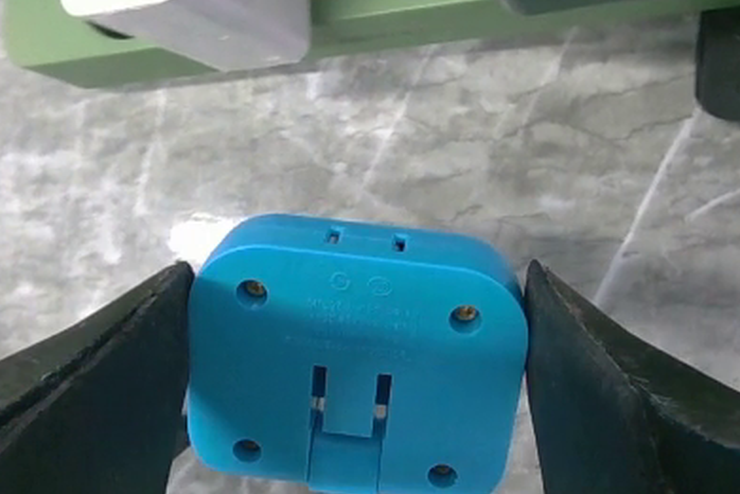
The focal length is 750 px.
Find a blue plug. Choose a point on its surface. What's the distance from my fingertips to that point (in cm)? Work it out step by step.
Where the fingertips would meet: pixel (356, 287), depth ~ 14.9 cm
Blue plug: pixel (352, 351), depth ~ 14.0 cm
Ahead = object depth - fingertip depth = 14.0 - 14.9 = -0.9 cm
Right of the fingertips ~ 0.0 cm
Down from the fingertips ~ 1.1 cm
Distance = sqrt(ahead**2 + right**2 + down**2) = sqrt((-0.9)**2 + 0.0**2 + 1.1**2) = 1.4 cm
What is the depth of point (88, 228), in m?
0.271
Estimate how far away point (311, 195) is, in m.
0.243
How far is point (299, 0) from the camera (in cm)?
18.3
